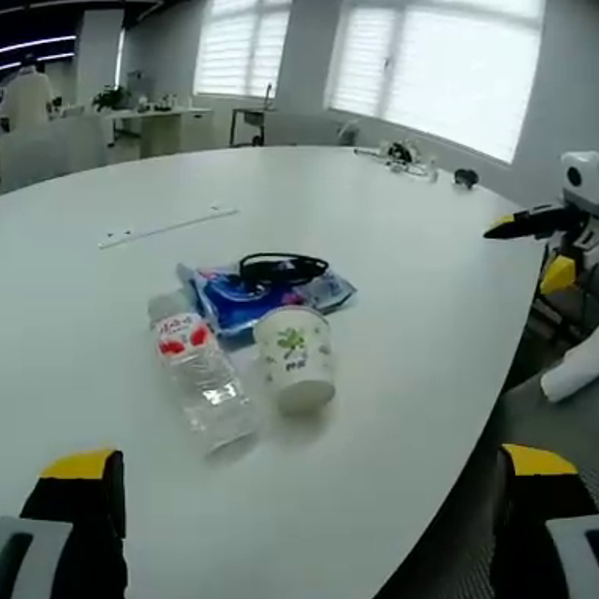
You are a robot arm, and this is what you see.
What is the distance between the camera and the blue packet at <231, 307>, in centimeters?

36.2 cm

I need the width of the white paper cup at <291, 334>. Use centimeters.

6.2 cm

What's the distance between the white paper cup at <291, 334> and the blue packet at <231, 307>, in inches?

4.0 in

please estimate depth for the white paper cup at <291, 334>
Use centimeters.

29.3 cm

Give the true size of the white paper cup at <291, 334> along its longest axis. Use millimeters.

97 mm

